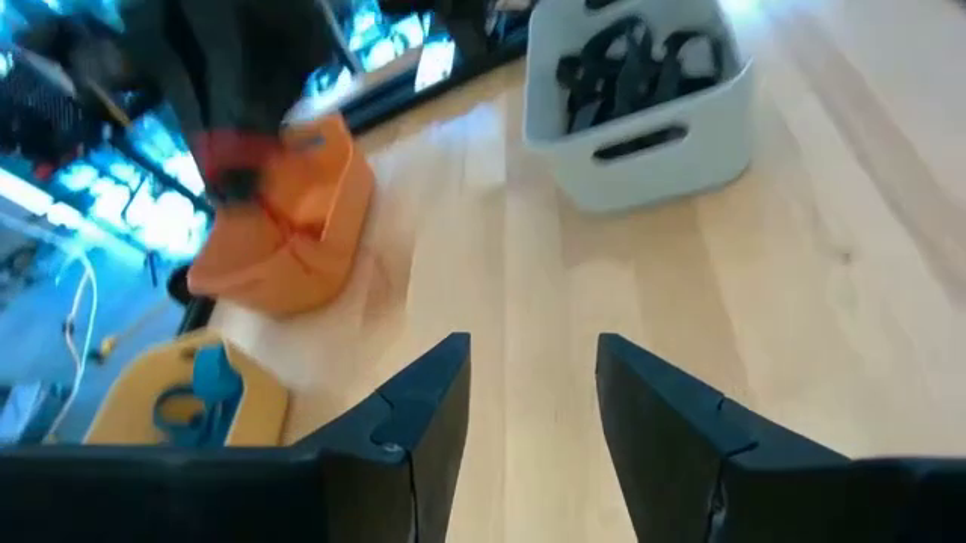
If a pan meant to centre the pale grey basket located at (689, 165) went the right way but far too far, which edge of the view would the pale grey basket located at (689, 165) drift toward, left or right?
left
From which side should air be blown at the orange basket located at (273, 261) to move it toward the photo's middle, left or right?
left
